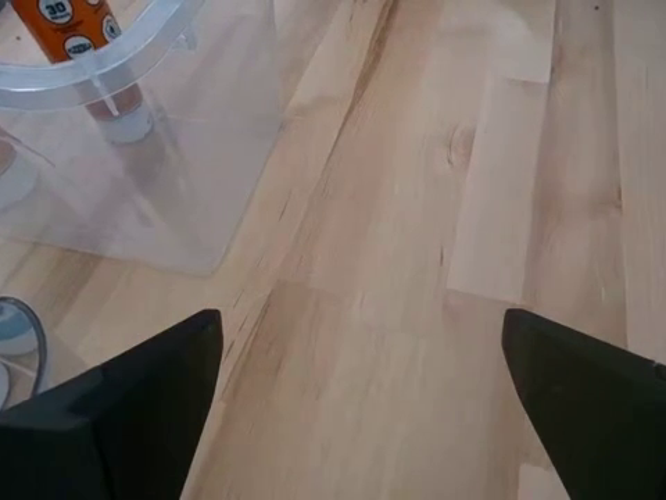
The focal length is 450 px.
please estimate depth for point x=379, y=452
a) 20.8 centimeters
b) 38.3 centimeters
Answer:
a
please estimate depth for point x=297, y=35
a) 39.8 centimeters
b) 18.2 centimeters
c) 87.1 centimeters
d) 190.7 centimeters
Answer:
a
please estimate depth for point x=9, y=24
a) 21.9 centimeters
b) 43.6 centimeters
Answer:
b
